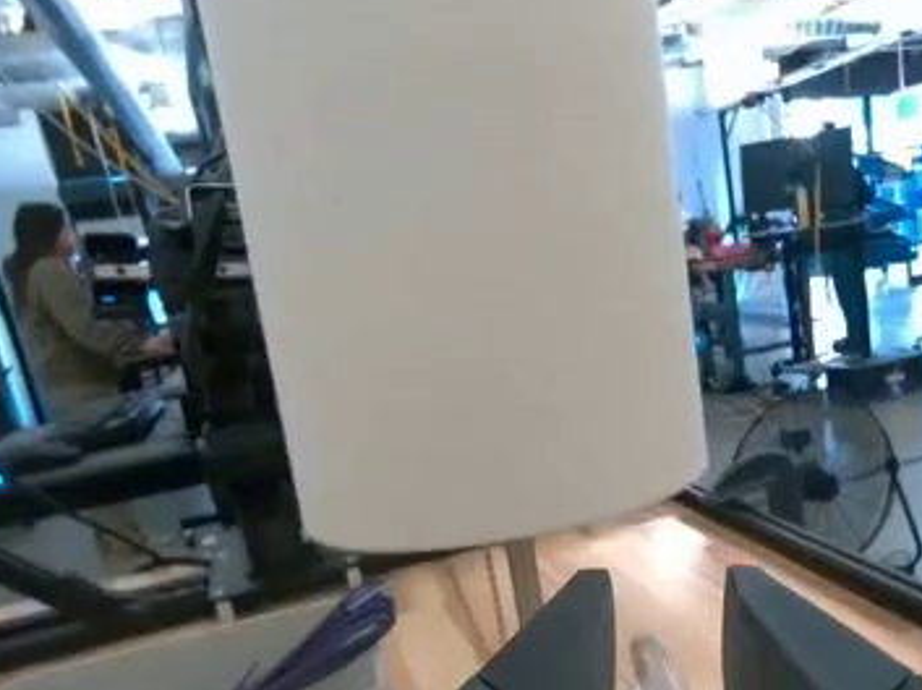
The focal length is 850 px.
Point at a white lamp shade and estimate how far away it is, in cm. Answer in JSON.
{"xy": [445, 108], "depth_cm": 24.3}
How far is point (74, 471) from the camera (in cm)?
112.7
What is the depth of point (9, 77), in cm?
458.1
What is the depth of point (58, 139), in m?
4.74
